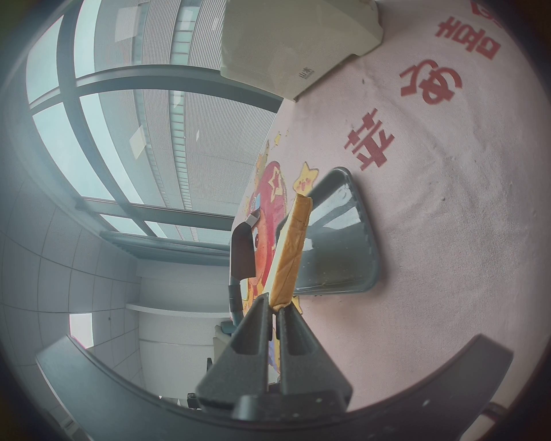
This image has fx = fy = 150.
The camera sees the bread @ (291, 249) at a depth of 8.5 centimetres.
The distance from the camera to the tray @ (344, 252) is 11.6 centimetres.
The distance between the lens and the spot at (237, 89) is 50.1 centimetres.
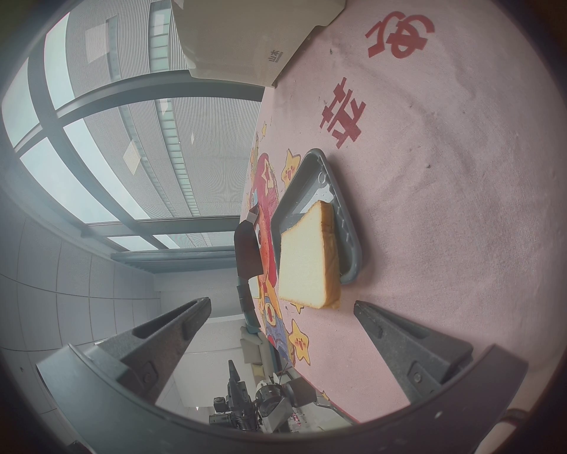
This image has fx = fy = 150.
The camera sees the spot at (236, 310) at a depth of 344.0 centimetres.
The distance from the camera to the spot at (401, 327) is 5.6 centimetres.
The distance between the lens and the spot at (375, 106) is 6.6 centimetres.
